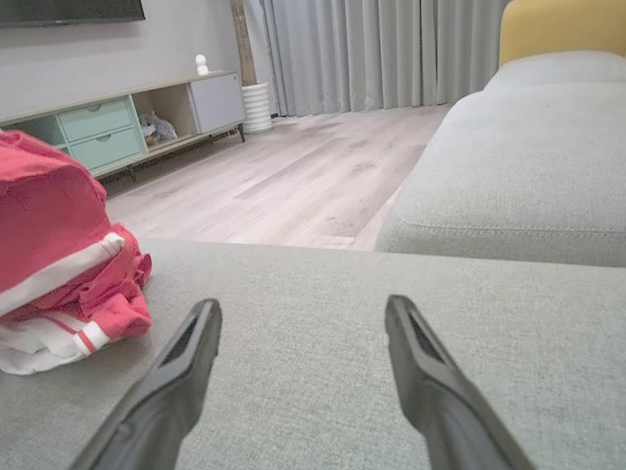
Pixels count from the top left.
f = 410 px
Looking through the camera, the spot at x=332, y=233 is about one hundred thirty-eight centimetres away.
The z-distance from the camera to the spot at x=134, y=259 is thirty-three centimetres.
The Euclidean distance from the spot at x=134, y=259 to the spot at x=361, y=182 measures one hundred fifty-eight centimetres.
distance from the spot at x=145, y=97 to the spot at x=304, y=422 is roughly two hundred eighty-eight centimetres
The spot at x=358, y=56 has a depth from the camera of three hundred sixty-one centimetres.
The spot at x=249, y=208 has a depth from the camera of one hundred seventy-three centimetres.
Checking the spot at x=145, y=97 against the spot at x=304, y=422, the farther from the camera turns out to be the spot at x=145, y=97.
